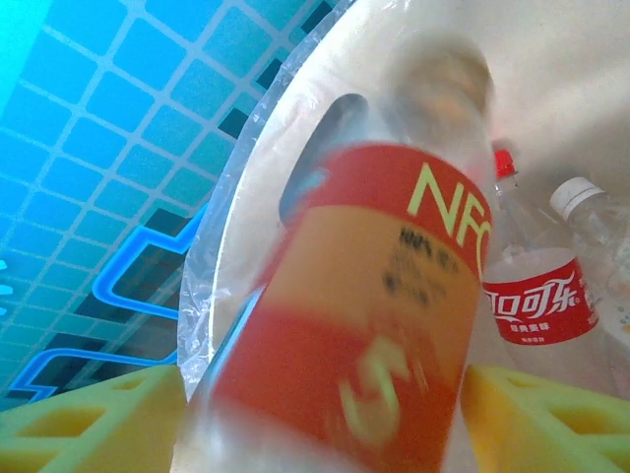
Prompt: Which is closest to the camera between pixel 193,171 and pixel 512,447?
Response: Pixel 512,447

Prompt: Which is closest to the camera between pixel 33,50 and pixel 576,378?
Response: Pixel 33,50

Prompt: Which is closest to the camera between pixel 533,90 and pixel 520,193?
Response: Pixel 533,90

Prompt: How far does pixel 146,85 lie from the point of view of this shot? [millimetres]
Response: Approx. 234 mm

